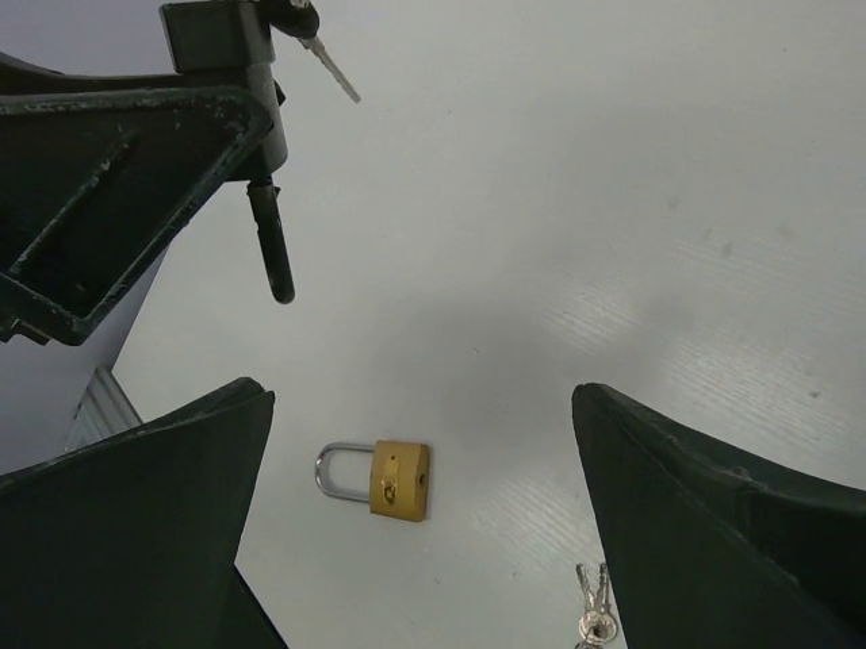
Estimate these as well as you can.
Seen from the reverse side of a transparent slide of this photo, which side of the brass padlock is the key located at 600,628 on: right or left?
A: right
B: left
=> B
Which side of the key located at 600,628 needs a block so the brass padlock can't slide sideways into it, left or right, from the camera's view?
A: left
B: right
=> A
